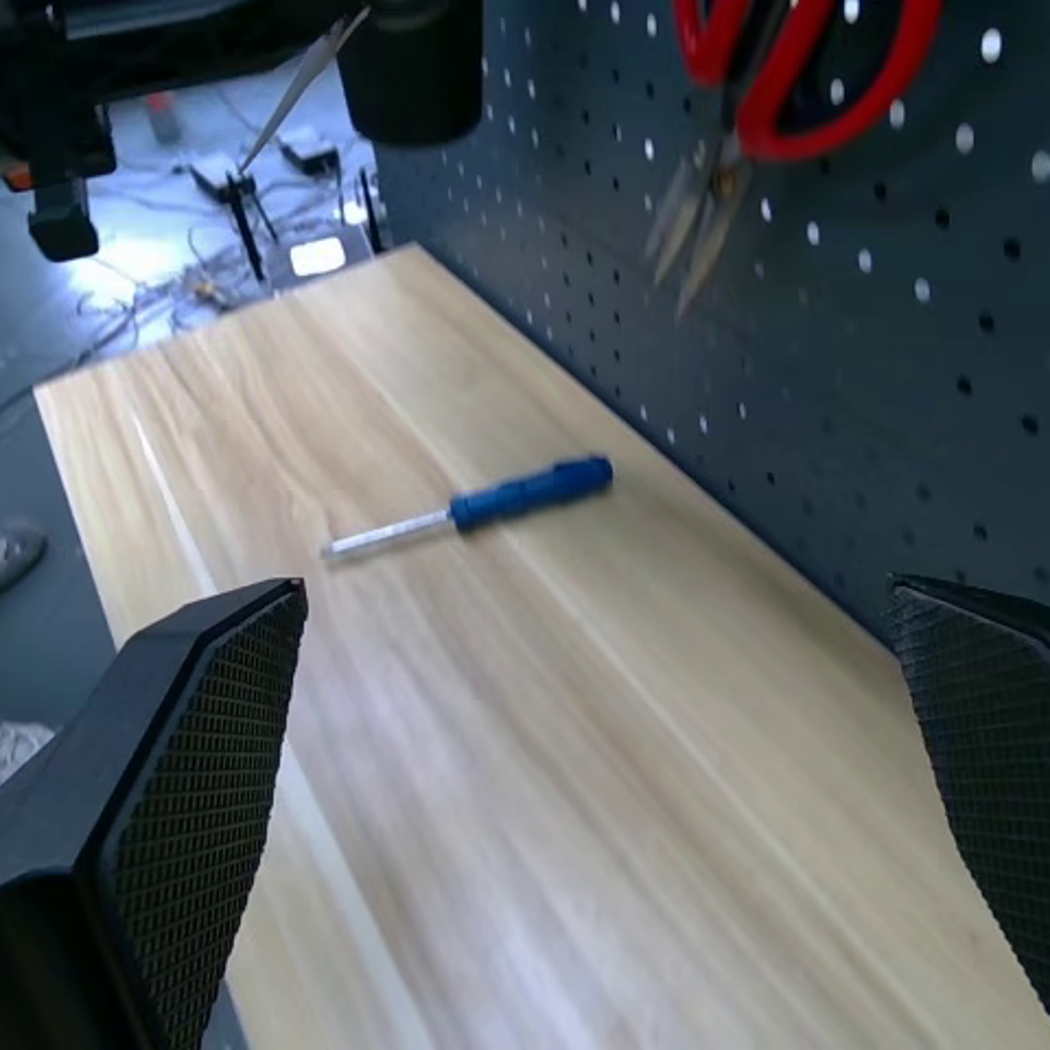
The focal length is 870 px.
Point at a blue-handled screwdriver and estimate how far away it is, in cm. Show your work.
Position in the image: (574, 480)
Edges: (326, 558), (612, 467)
Apparent size = sqrt((612 - 326)^2 + (558 - 467)^2) = 300 px
True size ≈ 15.4 cm
Depth = focal length * true size / apparent size = 870 * 15.4 / 300 = 44.7 cm
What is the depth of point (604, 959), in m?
0.300
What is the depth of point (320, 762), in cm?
36.3
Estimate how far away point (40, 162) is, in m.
0.252
